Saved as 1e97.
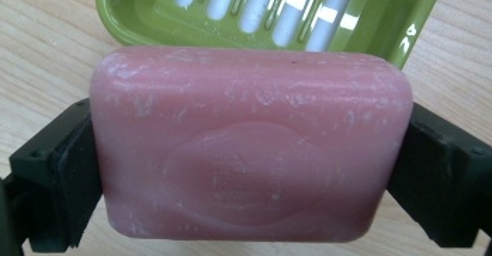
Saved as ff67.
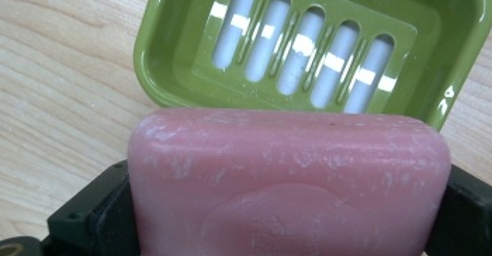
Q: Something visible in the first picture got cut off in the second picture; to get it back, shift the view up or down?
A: Down.
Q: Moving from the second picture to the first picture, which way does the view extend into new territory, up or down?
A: Down.
